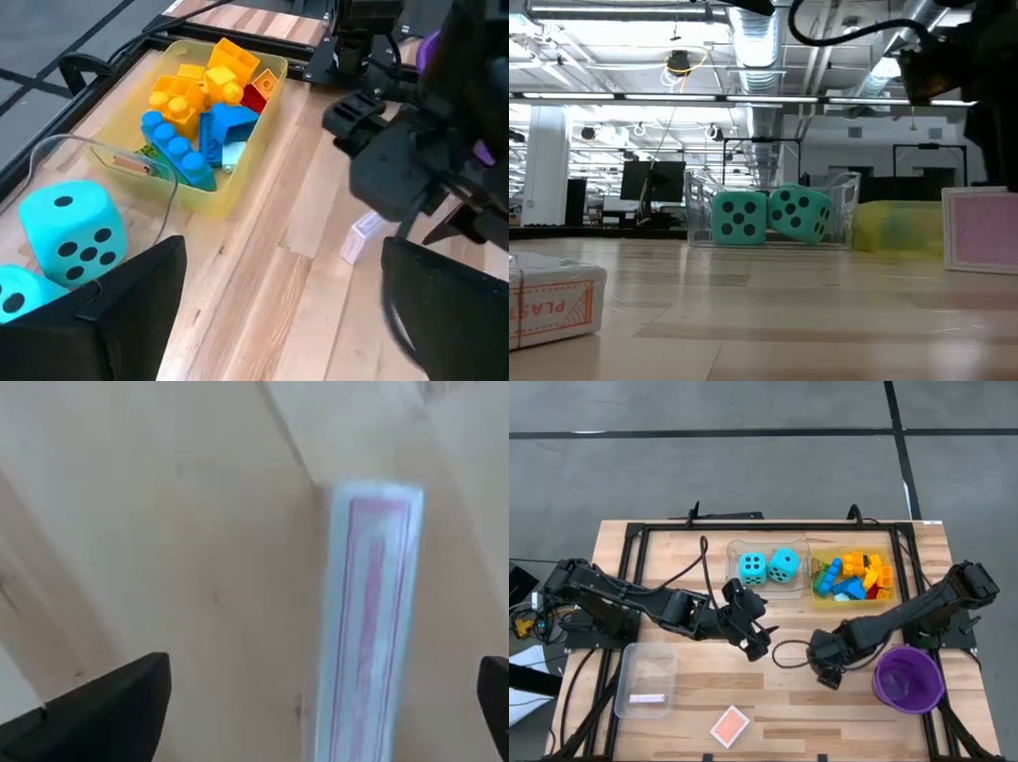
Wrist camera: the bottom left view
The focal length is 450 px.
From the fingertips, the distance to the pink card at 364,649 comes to 0.6 in.
